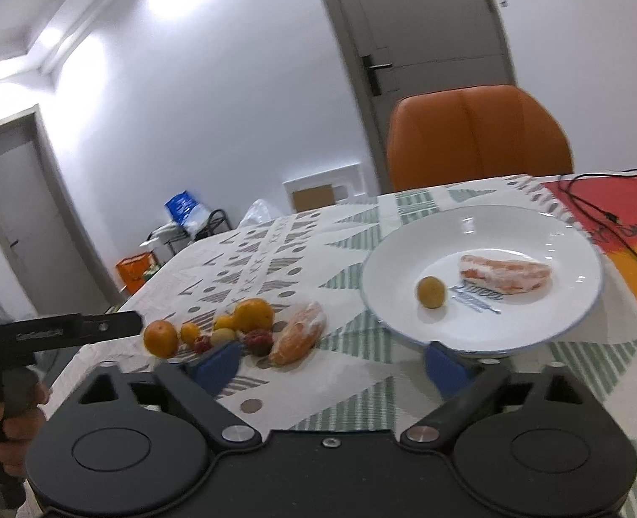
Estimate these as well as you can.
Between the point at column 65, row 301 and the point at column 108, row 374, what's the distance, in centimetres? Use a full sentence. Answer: Between the point at column 65, row 301 and the point at column 108, row 374, the distance is 282.5 cm.
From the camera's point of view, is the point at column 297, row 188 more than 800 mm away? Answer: yes
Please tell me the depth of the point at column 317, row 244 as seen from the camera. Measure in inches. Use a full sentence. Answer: The point at column 317, row 244 is at a depth of 16.4 in.
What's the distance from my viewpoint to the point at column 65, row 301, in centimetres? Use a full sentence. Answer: Looking through the camera, the point at column 65, row 301 is about 198.1 cm away.
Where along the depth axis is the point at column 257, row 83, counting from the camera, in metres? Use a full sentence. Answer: The point at column 257, row 83 sits 1.552 m from the camera.
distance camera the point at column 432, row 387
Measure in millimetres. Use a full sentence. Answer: Measured from the camera, the point at column 432, row 387 is 186 mm away.
